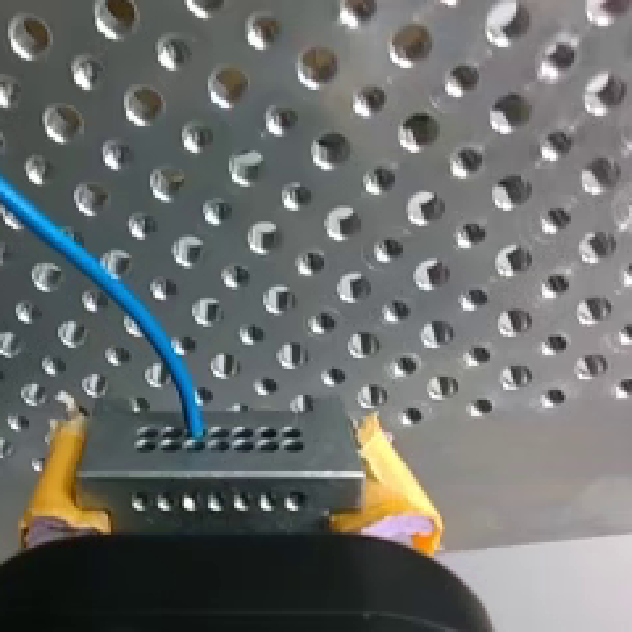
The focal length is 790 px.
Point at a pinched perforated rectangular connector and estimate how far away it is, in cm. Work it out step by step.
Pixel: (254, 480)
Edges: (80, 467), (362, 467)
Size in pixels = 362 - 80 = 282 px
True size ~ 4.4 cm
Distance = focal length * true size / size in pixels = 790 * 4.4 / 282 = 12.3 cm
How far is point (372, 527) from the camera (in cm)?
12.2
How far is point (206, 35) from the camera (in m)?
0.174
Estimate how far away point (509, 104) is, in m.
0.180
